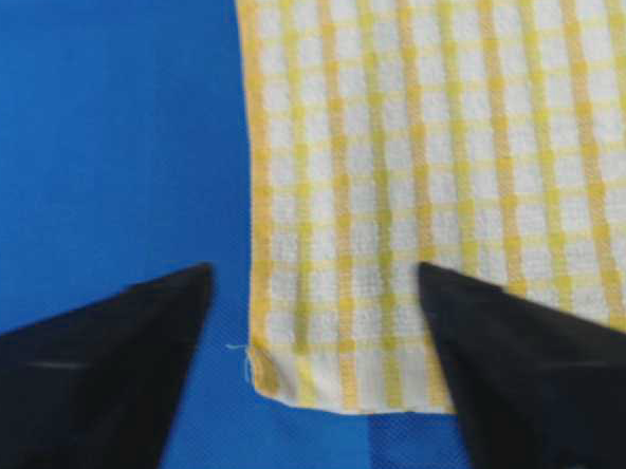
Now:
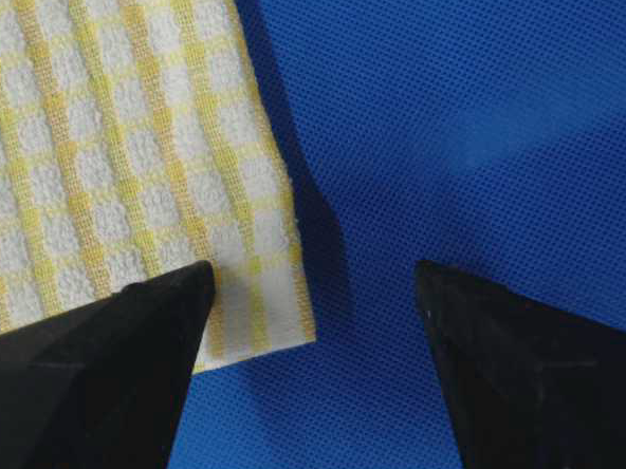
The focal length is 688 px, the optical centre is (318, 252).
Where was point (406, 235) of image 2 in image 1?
out of view
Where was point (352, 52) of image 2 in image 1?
out of view
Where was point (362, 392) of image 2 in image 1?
out of view
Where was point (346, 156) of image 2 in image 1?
out of view
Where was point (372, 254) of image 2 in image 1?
out of view
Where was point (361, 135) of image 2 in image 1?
out of view
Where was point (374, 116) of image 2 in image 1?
out of view
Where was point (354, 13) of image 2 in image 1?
out of view
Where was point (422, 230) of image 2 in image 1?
out of view
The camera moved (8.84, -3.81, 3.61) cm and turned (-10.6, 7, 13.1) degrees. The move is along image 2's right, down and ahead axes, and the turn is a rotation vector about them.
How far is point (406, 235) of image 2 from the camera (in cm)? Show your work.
Match in image 1: out of view, so can't triangulate
Depth by eye ~ 16.7 cm
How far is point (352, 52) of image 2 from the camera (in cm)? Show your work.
Match in image 1: out of view, so can't triangulate
Depth by eye ~ 16.8 cm
